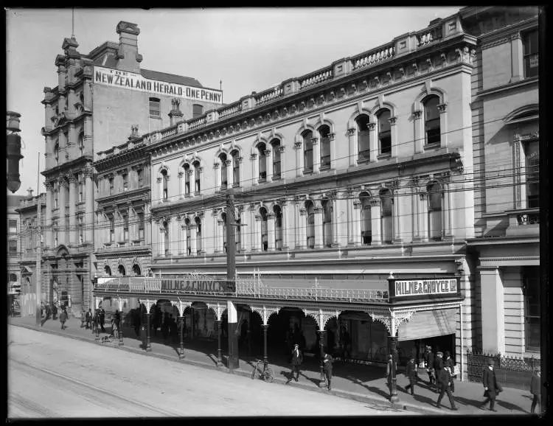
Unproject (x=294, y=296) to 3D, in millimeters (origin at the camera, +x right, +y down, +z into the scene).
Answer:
(745, 3450, 23469)

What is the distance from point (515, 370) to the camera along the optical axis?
67.1ft

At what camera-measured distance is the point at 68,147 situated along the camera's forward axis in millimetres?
56500

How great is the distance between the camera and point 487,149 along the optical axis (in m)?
22.3

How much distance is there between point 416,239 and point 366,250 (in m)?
3.04

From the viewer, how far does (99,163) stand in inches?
2018

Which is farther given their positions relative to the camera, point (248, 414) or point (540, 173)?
point (248, 414)

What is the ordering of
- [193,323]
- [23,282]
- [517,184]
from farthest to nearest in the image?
[23,282] → [193,323] → [517,184]

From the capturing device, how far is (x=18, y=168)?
1111cm

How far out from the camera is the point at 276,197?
32375mm

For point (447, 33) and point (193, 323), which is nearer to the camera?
point (447, 33)

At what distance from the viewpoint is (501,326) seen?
70.5 feet

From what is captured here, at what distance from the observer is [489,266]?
21.7 metres

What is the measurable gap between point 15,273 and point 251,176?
47.1 metres

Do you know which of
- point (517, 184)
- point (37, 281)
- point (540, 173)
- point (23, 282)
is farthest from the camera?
point (23, 282)

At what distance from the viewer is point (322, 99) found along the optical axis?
29500mm

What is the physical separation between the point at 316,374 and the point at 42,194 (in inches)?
1941

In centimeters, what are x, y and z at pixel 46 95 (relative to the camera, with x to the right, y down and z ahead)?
(-2472, -1262, 6106)

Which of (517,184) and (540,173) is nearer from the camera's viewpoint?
(540,173)

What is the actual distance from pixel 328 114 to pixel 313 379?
13546 millimetres

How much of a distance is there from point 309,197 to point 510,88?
11900 mm

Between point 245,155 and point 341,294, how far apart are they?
15.5 m

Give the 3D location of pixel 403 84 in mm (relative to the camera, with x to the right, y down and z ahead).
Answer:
(5677, -5742, 25406)
